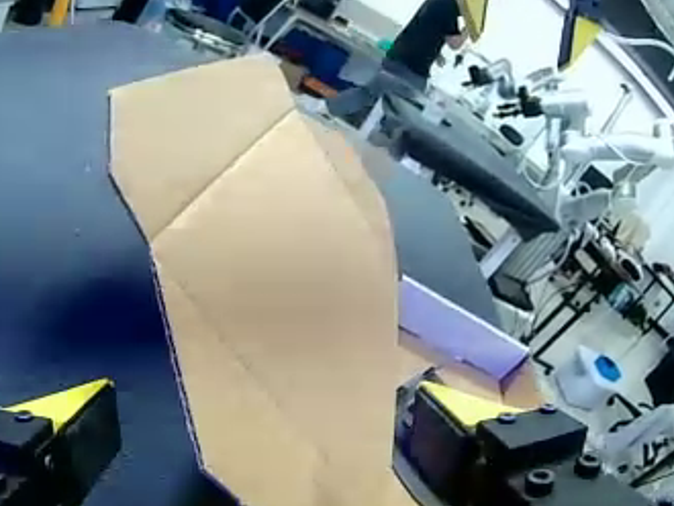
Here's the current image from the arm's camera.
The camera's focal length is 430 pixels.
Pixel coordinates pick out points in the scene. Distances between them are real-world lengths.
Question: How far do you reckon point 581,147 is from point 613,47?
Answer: They're about 13.7 feet apart.

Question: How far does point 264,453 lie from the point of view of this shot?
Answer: It's roughly 0.3 feet from the lens.

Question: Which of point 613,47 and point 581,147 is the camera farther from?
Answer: It's point 613,47.

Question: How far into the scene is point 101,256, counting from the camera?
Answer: Point 101,256 sits about 0.7 feet away.

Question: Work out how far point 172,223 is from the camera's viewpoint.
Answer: Roughly 0.4 feet from the viewpoint.

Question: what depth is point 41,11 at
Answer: I'd say 7.5 feet.

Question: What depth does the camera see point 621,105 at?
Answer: Point 621,105 sits about 5.5 feet away.

